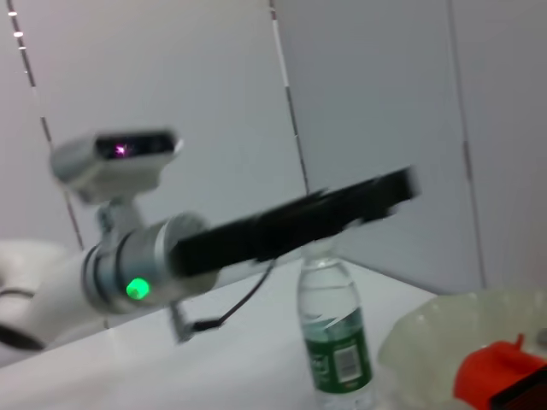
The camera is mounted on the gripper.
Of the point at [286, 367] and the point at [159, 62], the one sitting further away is the point at [159, 62].
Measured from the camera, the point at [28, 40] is 76 cm away.
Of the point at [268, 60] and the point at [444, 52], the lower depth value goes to the point at [444, 52].
